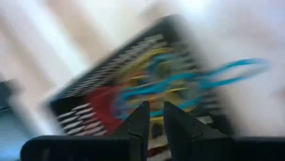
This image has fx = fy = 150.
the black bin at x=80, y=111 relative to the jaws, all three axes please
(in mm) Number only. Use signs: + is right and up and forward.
[-89, -43, 60]
